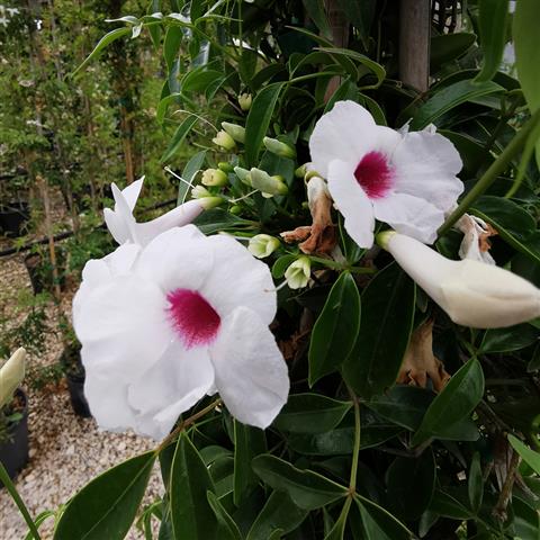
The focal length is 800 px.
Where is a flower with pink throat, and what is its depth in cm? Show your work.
Position in the image: (179, 333)
Edge pixels: (73, 324), (273, 340)
Span in the image = √((273 - 73)² + (340 - 324)²) = 201 px
Actual span ≈ 6.9 cm
Distance = focal length × actual span / span in the image = 800 × 6.9 / 201 = 27.5 cm
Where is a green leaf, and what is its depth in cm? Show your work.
Position in the image: (381, 332)
Edge pixels: (365, 397), (398, 267)
Span in the image = √((398 - 365)² + (397 - 267)²) = 134 px
Actual span ≈ 5.3 cm
Distance = focal length × actual span / span in the image = 800 × 5.3 / 134 = 31.6 cm
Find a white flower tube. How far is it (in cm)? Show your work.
Position in the image: (147, 228)
Edge pixels: (105, 218), (215, 205)
Span in the image = √((215 - 105)² + (218 - 205)²) = 111 px
Actual span ≈ 4.5 cm
Distance = focal length × actual span / span in the image = 800 × 4.5 / 111 = 32.4 cm
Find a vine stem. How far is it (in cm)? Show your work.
Position in the image: (356, 443)
Edge pixels: (351, 388), (352, 496)
Span in the image = √((352 - 351)² + (496 - 388)²) = 108 px
Actual span ≈ 4.5 cm
Distance = focal length × actual span / span in the image = 800 × 4.5 / 108 = 33.3 cm
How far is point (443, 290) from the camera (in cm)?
26.1
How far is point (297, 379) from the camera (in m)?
0.37
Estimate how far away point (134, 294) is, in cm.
27.9
